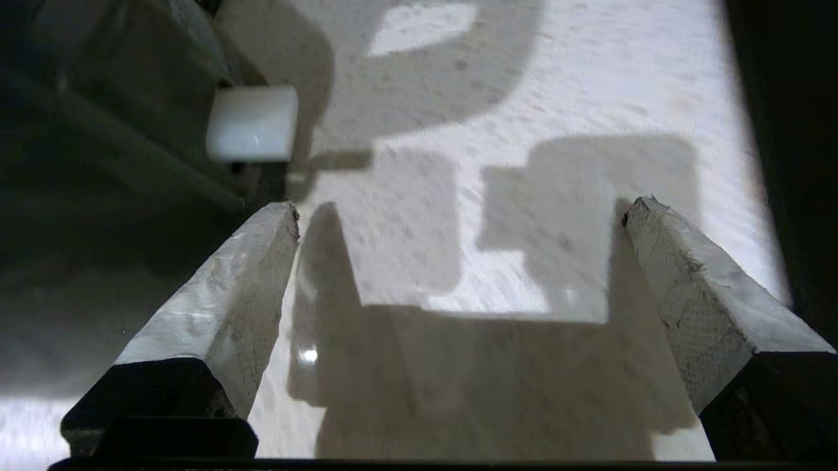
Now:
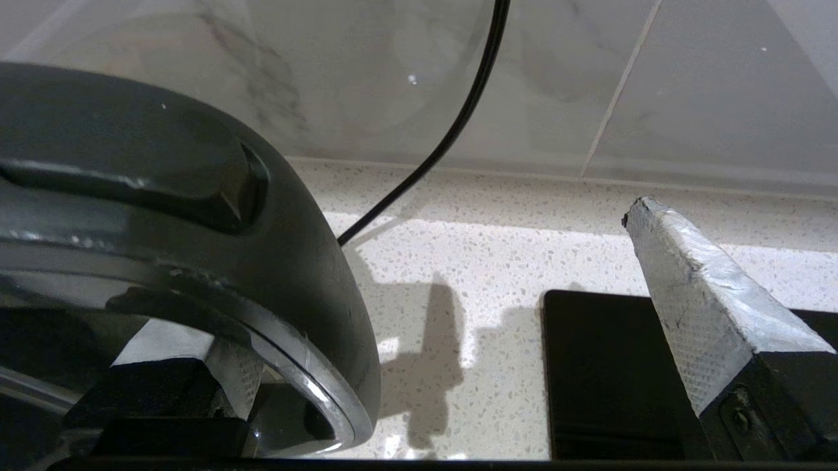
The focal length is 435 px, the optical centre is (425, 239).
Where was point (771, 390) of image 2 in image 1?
on the gripper
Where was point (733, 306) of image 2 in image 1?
on the gripper
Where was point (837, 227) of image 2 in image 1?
out of view
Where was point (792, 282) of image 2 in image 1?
out of view
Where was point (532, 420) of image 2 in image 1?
[668, 23]
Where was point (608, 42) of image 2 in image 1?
out of view
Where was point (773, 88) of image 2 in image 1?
out of view
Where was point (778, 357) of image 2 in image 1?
on the gripper
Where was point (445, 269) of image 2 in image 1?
out of view
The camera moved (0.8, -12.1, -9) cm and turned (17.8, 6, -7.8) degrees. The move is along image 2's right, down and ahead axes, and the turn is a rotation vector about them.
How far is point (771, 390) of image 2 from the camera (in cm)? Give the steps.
Same point in image 1: it moves with the camera, so can't triangulate
Estimated depth: about 6.8 cm
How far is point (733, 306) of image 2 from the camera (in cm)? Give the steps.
Same point in image 1: it moves with the camera, so can't triangulate
Estimated depth: about 7.9 cm
